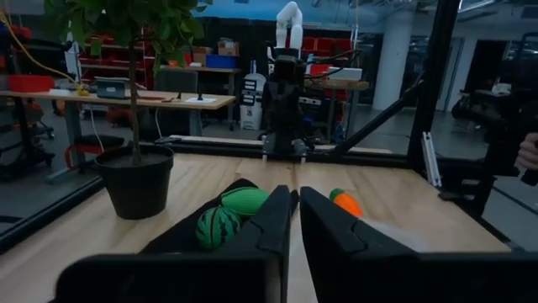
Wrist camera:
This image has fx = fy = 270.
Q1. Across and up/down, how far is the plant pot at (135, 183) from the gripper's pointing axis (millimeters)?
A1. 227 mm left / 137 mm down

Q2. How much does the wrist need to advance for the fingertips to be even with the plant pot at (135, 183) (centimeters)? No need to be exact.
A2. about 29 cm

